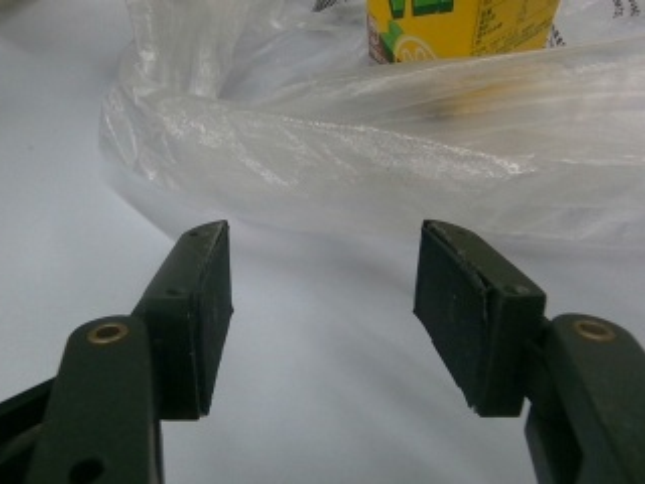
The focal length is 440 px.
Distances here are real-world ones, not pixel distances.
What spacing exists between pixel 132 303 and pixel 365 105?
0.130 metres

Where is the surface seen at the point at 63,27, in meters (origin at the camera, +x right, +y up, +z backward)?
(-0.167, 0.139, -0.272)

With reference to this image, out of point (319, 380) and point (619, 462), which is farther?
point (319, 380)

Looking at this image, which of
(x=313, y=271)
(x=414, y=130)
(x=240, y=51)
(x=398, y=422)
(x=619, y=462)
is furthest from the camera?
(x=240, y=51)

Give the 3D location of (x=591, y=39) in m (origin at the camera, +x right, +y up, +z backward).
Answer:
(0.111, 0.084, -0.186)

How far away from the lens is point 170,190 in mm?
195

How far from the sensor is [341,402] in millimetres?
143

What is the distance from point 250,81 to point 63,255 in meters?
0.121

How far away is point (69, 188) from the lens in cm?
20.4

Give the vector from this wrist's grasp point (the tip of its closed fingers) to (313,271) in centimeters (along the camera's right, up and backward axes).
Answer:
(-0.6, -0.5, -5.3)

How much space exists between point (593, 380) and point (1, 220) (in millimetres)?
240

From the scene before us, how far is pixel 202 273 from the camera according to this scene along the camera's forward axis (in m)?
0.075

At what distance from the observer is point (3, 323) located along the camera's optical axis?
0.175 metres

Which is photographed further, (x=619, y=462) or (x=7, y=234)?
(x=7, y=234)

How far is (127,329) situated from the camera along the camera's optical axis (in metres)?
0.066

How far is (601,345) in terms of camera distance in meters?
0.064

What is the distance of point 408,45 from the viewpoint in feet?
0.584

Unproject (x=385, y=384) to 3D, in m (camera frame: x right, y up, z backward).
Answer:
(0.020, -0.046, -0.144)

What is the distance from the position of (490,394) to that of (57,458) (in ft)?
0.211

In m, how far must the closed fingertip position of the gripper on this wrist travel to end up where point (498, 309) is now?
0.049

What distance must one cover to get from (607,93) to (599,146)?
2.5cm

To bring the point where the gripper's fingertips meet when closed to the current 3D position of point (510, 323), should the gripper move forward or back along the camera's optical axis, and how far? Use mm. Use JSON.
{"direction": "back", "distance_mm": 42}

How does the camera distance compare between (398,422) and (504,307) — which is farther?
(398,422)

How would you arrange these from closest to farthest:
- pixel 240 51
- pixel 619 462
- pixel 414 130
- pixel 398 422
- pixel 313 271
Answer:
pixel 619 462, pixel 398 422, pixel 313 271, pixel 414 130, pixel 240 51

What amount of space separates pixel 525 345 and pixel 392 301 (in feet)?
0.278

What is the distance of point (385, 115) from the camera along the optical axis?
0.642 feet

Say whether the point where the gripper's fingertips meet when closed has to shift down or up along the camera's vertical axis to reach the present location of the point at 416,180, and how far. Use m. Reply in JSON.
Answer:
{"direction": "up", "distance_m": 0.029}
